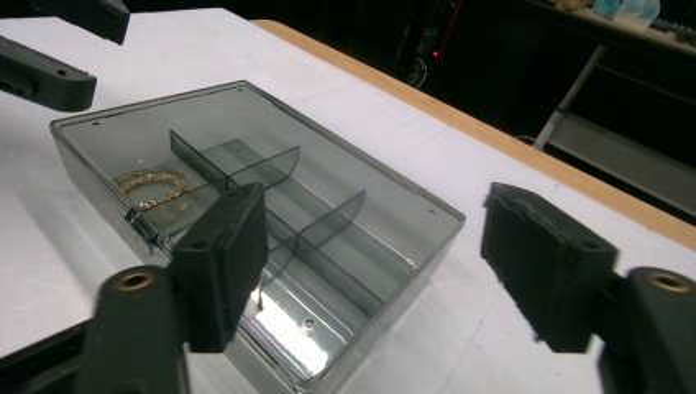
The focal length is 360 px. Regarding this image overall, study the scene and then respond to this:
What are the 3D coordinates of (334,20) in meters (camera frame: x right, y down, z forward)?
(-0.047, -0.675, 1.348)

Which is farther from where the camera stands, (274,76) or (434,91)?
(434,91)

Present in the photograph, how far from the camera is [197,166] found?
0.23 meters

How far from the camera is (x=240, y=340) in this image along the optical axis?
12.1cm

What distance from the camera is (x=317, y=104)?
0.36 metres

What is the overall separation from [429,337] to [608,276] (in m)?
0.13

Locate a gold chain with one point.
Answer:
(150, 186)

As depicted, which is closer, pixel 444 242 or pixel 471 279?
pixel 444 242

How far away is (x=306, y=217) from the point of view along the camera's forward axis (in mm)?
230

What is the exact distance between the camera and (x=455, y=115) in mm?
455

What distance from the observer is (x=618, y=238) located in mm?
286

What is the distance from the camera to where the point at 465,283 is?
217 mm

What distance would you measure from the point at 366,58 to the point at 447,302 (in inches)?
56.61

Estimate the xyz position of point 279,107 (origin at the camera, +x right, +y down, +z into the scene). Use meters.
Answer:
(-0.046, -0.062, 0.245)

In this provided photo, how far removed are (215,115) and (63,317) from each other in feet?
0.49

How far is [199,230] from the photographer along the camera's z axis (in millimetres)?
75

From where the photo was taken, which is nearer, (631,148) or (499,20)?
(631,148)

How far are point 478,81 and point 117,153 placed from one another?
170.5cm
